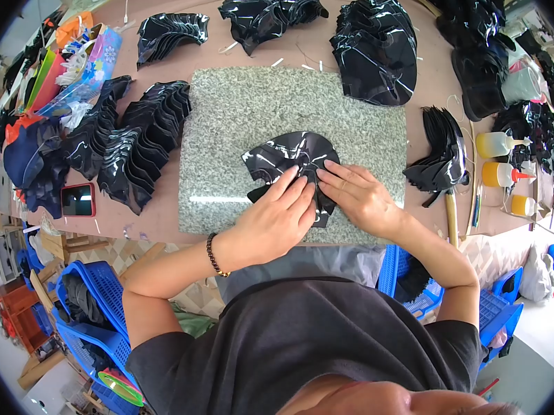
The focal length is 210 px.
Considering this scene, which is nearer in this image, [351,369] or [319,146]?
[351,369]

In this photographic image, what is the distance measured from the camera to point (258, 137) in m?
0.326

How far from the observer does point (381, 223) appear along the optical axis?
285mm

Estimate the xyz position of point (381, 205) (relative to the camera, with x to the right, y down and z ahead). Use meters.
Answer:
(0.151, -0.002, 0.284)

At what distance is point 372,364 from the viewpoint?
0.160m

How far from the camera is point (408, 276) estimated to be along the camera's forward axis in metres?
0.780

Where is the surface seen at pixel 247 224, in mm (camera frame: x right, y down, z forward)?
(-37, 21, 263)

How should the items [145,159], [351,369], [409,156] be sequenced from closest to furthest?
[351,369] < [145,159] < [409,156]

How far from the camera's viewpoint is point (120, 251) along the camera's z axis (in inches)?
40.35

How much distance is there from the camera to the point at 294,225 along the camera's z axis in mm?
271

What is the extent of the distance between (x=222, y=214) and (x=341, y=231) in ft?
0.652

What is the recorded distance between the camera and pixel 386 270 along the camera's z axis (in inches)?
29.26

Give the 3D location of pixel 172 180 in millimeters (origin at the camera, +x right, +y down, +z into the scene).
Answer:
(-193, -50, 358)

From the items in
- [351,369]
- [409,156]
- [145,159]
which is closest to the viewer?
[351,369]

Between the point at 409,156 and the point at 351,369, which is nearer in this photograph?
the point at 351,369

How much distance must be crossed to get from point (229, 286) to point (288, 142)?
31.6 centimetres

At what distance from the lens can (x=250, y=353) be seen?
0.616 ft

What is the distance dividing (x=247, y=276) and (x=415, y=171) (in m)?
0.368

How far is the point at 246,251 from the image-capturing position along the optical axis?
0.850 feet

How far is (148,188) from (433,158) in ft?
1.666

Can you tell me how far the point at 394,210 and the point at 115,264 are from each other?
144.2 centimetres

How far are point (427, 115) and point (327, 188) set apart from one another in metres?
0.272

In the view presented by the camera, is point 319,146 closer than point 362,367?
No
